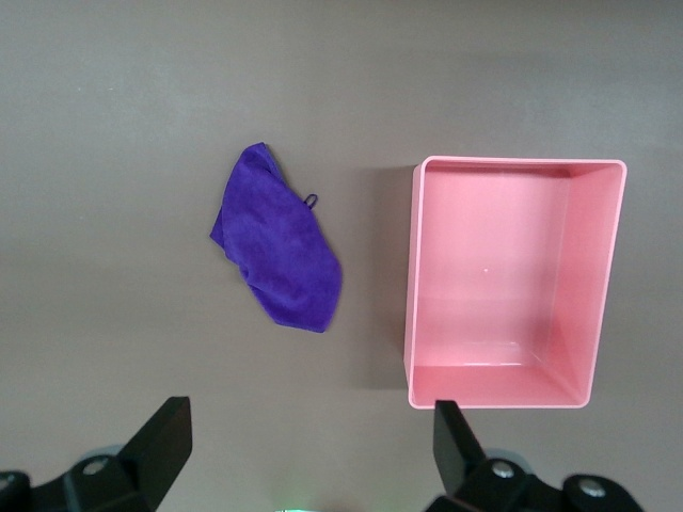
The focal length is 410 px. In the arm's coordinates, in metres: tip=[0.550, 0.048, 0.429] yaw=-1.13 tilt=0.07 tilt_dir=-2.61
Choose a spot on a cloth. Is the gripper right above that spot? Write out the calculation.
Cloth: pixel (281, 256)
Spot straight below the gripper: (331, 242)
Offset right in the image ≈ -0.071 m
Offset up in the image ≈ -0.017 m
Image right, in the arm's axes = (cos(yaw), sin(yaw)) = (cos(-1.13), sin(-1.13)) = (0.427, -0.904)
Image up, in the arm's axes = (-sin(yaw), cos(yaw)) = (0.904, 0.427)
Move = offset right × image right + offset up × image up = -0.071 × (0.427, -0.904) + (-0.017) × (0.904, 0.427) = (-0.046, 0.057) m
Goal = tip + move = (0.550, 0.048) + (-0.046, 0.057) = (0.504, 0.105) m
Length of the move = √((-0.046)² + 0.057²) = 0.073 m
Lined up (within 0.02 m)? 0.073 ≥ 0.02, so no
